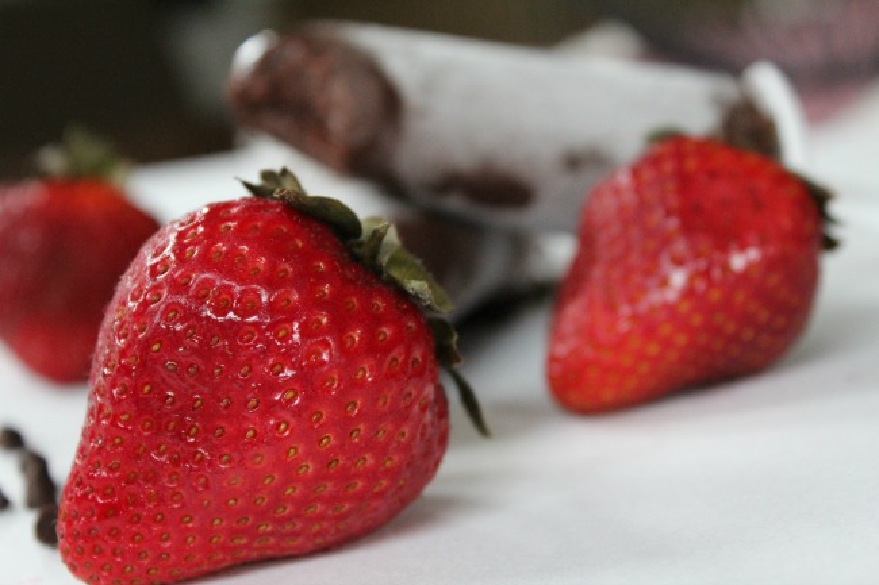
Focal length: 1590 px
distance camera the small chocolate chunk at (x=38, y=481)
Answer:
190 mm
how wide would u say the chocolate log at (x=472, y=115) is
Answer:
27 mm
What gripper opening do I need for the ripe red strawberry at (x=683, y=274)?
Answer:
32 mm
How long is it, the chocolate log at (x=472, y=115)?
Answer:
83 mm
How far off is the green strawberry calyx at (x=382, y=262) from whoever took this picture?
Answer:
176 mm
Please give distance of the small chocolate chunk at (x=38, y=481) from the ripe red strawberry at (x=683, y=274).
Answer:
84 mm
